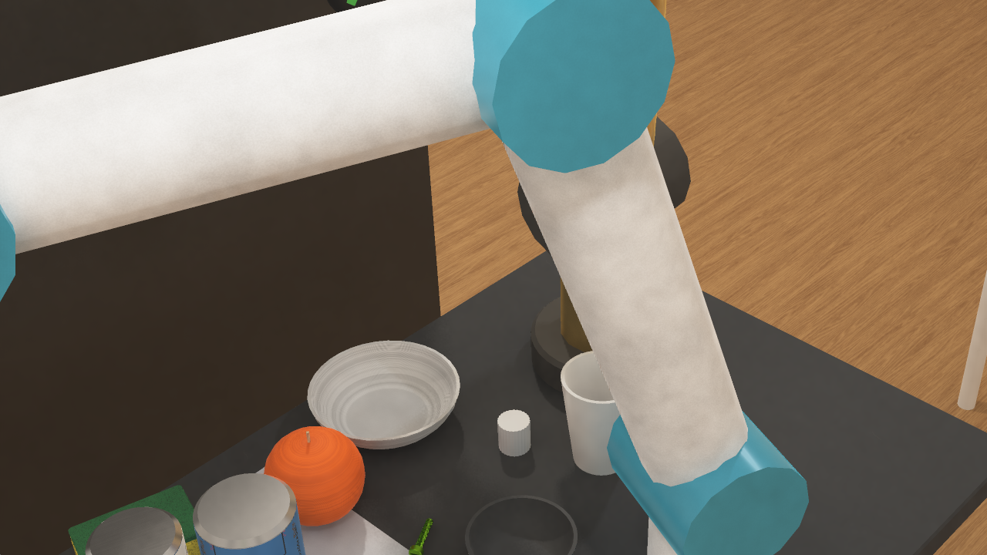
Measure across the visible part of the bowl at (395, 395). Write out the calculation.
Real size ≈ 13.3 cm
Edges: (308, 395), (458, 395)
Size in the image = 458 - 308 = 150 px
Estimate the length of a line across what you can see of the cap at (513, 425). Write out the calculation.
Real size ≈ 3.9 cm
Edges: (513, 409), (513, 455)
Size in the image = 455 - 409 = 46 px
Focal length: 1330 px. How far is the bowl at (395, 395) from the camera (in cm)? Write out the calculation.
Depth = focal length × real size / size in the image = 1330 × 13.3 / 150 = 117.9 cm
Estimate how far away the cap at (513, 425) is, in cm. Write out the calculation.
Depth = focal length × real size / size in the image = 1330 × 3.9 / 46 = 112.8 cm
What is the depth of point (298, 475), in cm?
104.2
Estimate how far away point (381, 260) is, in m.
1.600
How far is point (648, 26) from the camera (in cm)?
59.2
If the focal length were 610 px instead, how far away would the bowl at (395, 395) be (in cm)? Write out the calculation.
Depth = focal length × real size / size in the image = 610 × 13.3 / 150 = 54.1 cm
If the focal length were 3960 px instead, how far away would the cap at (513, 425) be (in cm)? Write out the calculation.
Depth = focal length × real size / size in the image = 3960 × 3.9 / 46 = 335.7 cm
